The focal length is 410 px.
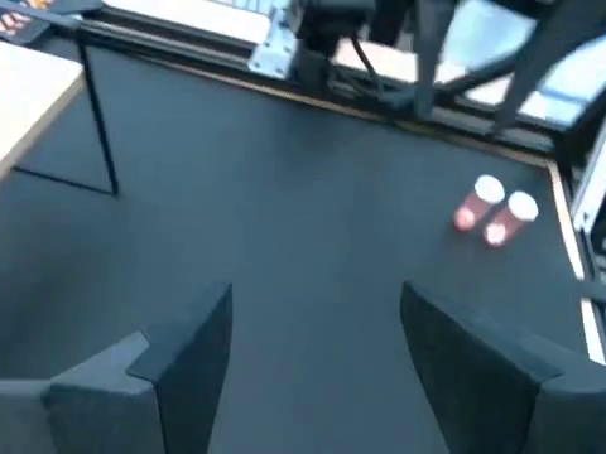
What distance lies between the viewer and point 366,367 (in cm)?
36.2

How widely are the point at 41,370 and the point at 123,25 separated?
0.482 m

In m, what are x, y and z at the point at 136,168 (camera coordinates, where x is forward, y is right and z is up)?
(0.438, -0.183, 0.065)

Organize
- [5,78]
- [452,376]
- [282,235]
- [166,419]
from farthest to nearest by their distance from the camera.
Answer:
[282,235] → [5,78] → [452,376] → [166,419]

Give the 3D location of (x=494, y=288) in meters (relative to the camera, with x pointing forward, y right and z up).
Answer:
(0.437, 0.198, -0.064)

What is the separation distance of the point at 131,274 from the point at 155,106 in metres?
0.235

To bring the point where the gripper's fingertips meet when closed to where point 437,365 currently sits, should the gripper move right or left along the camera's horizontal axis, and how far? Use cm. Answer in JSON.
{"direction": "right", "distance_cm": 2.6}

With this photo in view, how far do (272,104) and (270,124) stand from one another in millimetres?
40

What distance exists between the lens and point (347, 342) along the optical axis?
0.372 metres

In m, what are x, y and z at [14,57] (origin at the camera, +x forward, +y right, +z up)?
(0.295, -0.220, 0.130)

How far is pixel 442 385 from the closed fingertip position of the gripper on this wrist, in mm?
38

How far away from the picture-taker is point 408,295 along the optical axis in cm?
10.3

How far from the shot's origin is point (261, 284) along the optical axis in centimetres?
38.8

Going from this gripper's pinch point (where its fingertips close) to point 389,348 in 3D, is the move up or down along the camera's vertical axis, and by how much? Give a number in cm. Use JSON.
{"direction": "down", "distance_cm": 9.1}

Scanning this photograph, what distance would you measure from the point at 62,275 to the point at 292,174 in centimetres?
26.0

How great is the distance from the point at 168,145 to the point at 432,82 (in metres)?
0.338

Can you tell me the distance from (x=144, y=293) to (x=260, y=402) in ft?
0.462

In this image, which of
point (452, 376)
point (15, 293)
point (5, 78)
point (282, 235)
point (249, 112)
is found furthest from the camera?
point (249, 112)

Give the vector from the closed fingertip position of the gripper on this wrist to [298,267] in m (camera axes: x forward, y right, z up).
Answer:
(0.296, -0.008, -0.021)

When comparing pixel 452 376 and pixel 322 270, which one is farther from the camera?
pixel 322 270

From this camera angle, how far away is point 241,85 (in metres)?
0.551

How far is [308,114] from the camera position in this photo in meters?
0.542

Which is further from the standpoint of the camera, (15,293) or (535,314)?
(535,314)

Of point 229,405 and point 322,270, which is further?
point 322,270

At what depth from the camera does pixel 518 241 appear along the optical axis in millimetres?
481

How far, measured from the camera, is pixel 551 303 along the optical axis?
0.439 meters

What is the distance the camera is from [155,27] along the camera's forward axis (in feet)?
1.868
